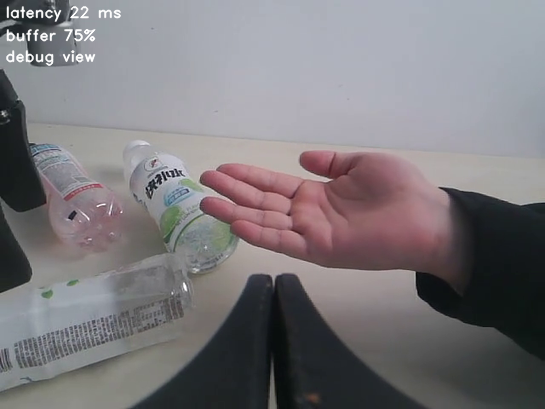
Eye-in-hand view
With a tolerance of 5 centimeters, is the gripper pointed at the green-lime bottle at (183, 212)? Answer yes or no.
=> No.
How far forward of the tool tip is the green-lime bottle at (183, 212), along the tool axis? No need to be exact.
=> ~25 centimeters.
